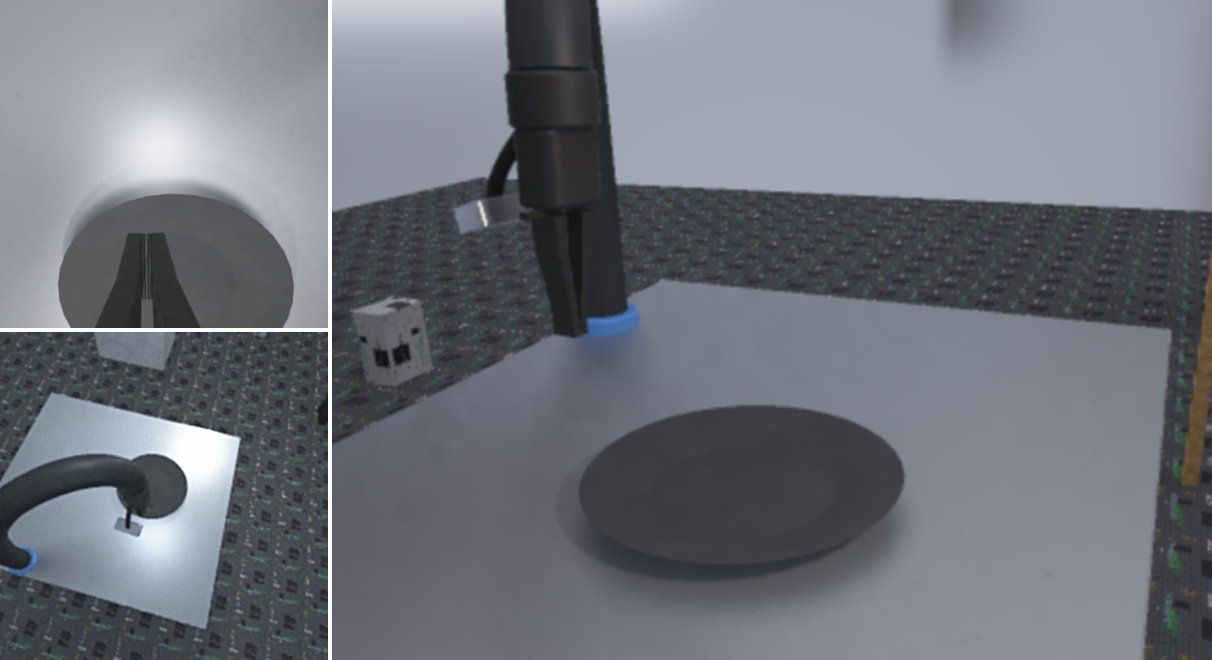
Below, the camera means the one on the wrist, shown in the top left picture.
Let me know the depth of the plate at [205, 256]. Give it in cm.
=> 24.6 centimetres
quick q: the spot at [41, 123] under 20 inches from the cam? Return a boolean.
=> true
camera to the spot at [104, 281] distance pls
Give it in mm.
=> 250 millimetres
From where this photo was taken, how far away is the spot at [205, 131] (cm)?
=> 21.1 centimetres
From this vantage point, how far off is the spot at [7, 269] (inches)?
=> 9.7 inches
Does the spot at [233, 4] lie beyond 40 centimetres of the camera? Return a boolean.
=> false
